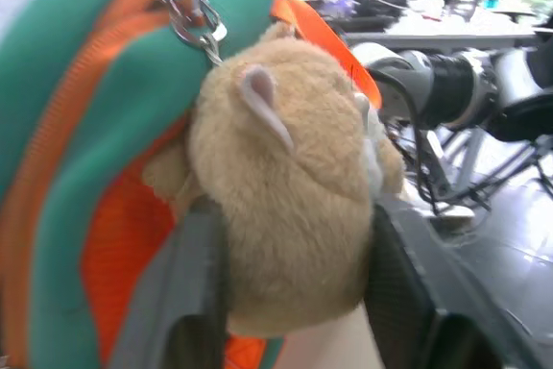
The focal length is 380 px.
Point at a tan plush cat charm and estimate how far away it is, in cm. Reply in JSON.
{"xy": [299, 213], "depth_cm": 7.8}
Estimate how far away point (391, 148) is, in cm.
11.2
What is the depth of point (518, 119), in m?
0.331
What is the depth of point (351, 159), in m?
0.083
